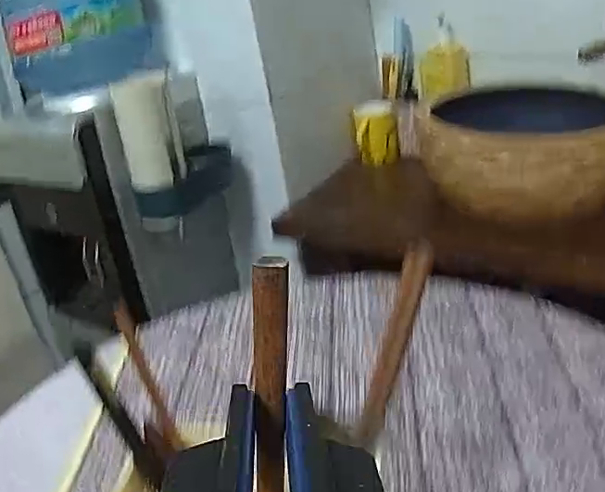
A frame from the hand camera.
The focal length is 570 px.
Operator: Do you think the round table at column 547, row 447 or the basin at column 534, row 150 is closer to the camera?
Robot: The round table.
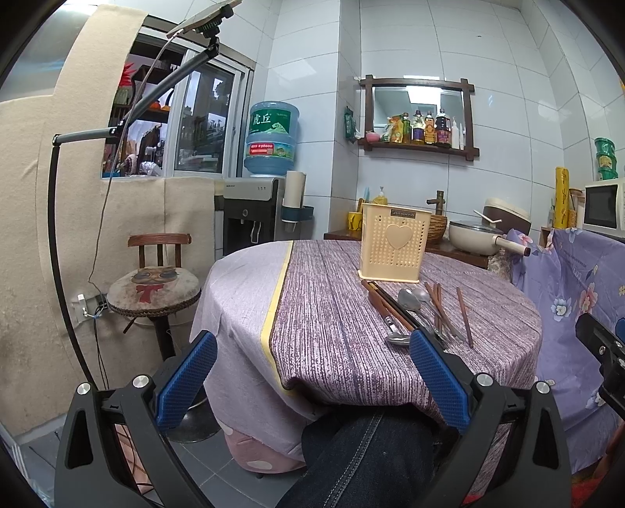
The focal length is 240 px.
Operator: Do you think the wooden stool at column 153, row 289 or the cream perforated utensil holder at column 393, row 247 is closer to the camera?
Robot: The cream perforated utensil holder.
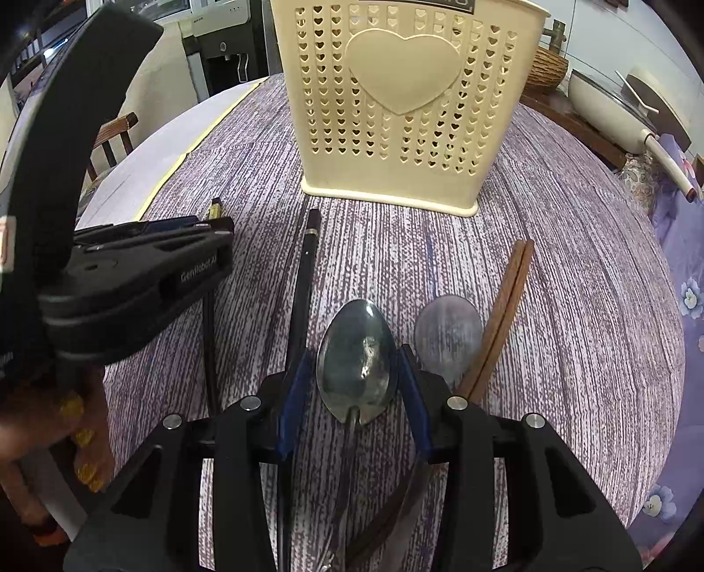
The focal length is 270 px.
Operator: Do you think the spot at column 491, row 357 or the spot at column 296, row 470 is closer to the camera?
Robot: The spot at column 296, row 470.
